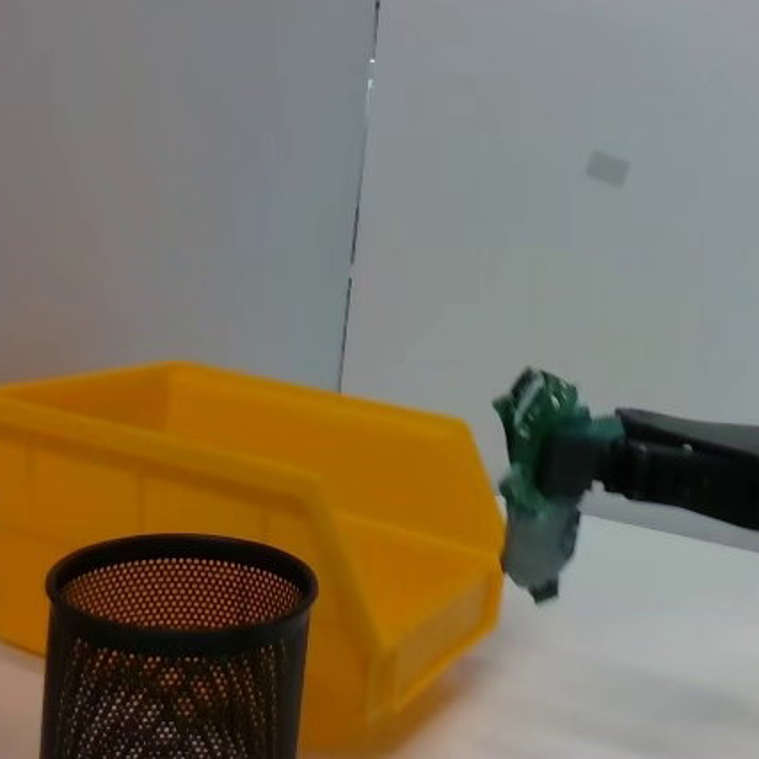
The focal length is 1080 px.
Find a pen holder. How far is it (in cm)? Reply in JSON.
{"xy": [175, 633], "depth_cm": 30.5}
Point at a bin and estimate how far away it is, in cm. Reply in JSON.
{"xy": [368, 491], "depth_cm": 55.6}
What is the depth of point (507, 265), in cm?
84.3
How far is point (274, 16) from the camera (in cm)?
71.9
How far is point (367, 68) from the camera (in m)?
0.853
